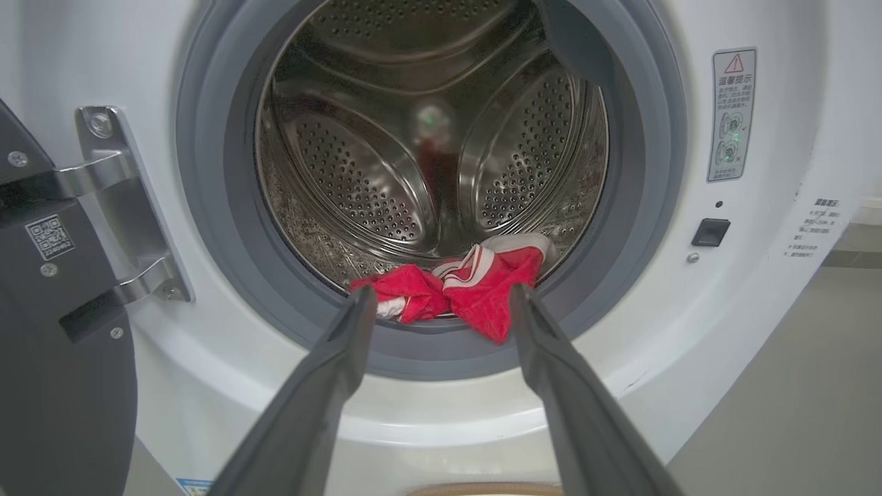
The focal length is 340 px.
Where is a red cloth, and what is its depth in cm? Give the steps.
Location: (411, 300)
Opposite edges: (391, 272), (407, 323)
Span in pixels = √((407 − 391)² + (323 − 272)²) = 53 px
Real span ≈ 5.5 cm
Distance = focal length × real span ÷ span in pixels = 340 × 5.5 ÷ 53 = 35.3 cm
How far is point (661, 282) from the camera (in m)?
0.273
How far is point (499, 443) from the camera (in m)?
0.355
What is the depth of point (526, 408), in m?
0.350
